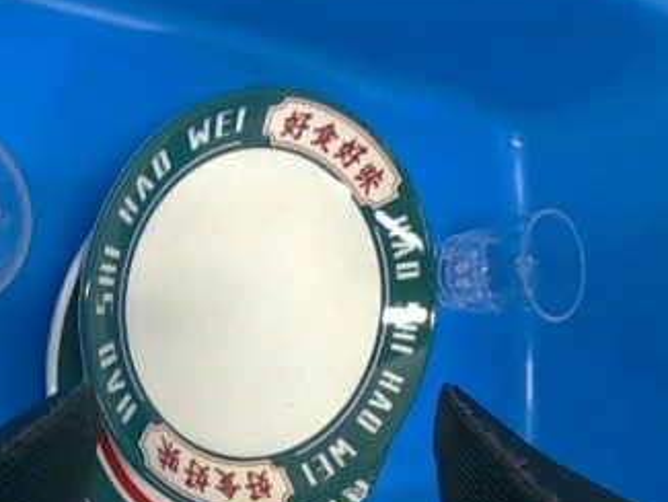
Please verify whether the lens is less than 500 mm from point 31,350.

yes

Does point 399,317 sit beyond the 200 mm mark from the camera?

yes

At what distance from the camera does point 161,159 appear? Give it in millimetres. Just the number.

334

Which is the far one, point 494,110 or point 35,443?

point 494,110

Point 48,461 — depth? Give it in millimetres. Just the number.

116

